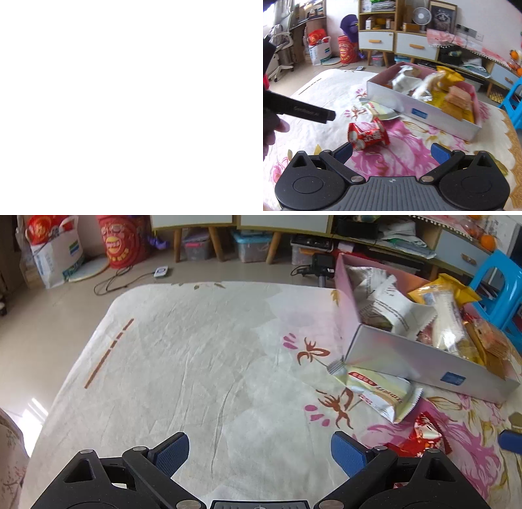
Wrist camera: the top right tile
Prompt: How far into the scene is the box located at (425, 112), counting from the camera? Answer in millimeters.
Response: 218 mm

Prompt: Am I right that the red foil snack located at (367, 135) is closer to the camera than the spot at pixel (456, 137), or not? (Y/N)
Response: Y

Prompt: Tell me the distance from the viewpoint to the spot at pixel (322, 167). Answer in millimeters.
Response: 76 mm

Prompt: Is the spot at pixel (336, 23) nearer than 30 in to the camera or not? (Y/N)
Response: N

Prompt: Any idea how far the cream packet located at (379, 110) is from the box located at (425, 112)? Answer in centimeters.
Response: 9.1 cm

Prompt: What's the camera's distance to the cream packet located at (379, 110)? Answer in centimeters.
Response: 24.6 cm

